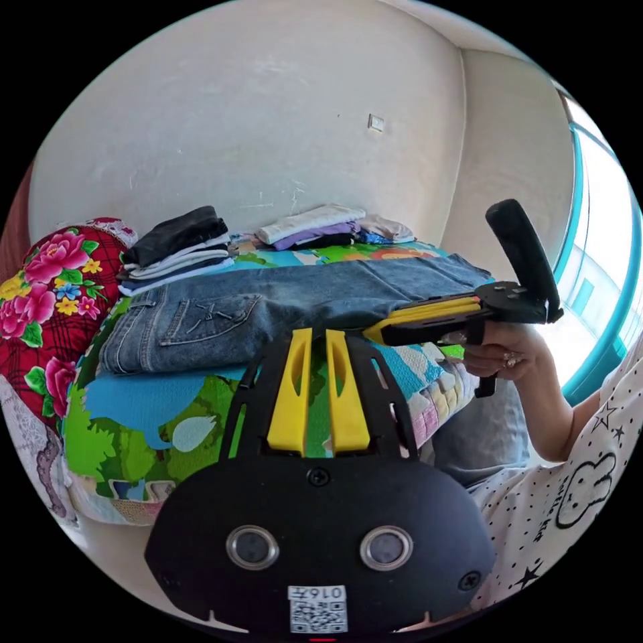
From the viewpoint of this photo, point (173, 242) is 0.481 meters away.
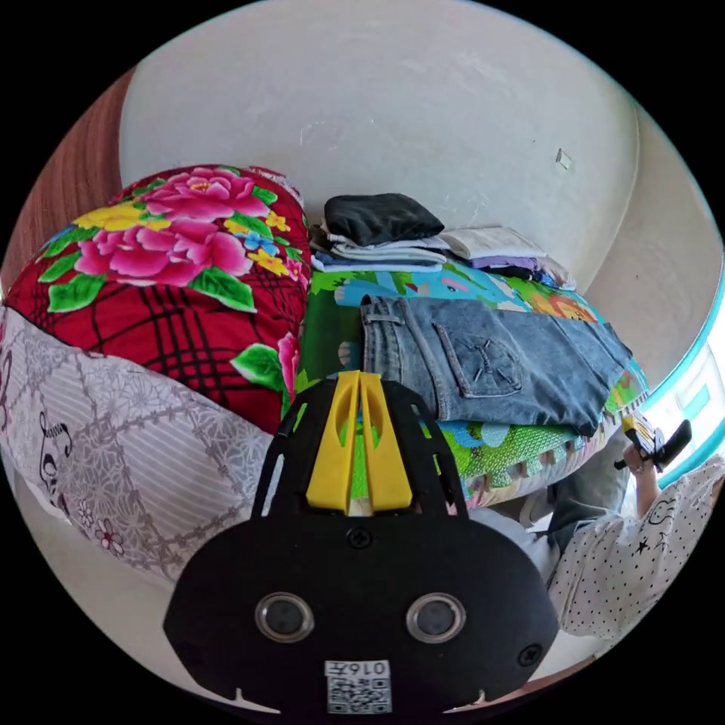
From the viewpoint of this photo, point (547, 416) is 0.351 meters away.
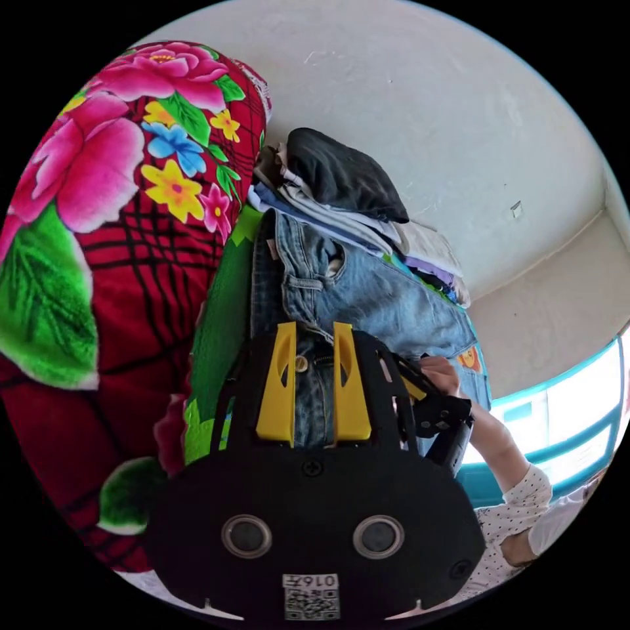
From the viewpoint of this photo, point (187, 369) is 0.136 meters away.
